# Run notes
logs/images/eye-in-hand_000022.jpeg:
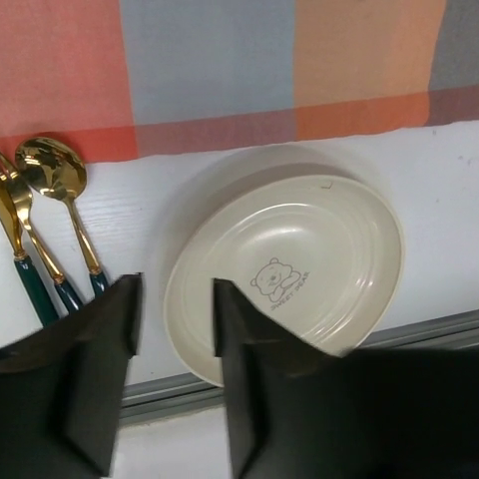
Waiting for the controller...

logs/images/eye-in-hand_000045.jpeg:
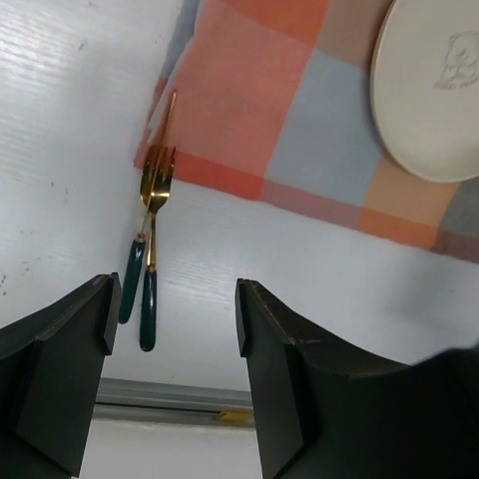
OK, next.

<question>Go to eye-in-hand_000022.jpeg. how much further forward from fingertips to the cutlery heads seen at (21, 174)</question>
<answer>94 millimeters</answer>
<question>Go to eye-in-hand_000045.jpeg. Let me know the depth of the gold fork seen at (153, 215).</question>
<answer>320 millimeters</answer>
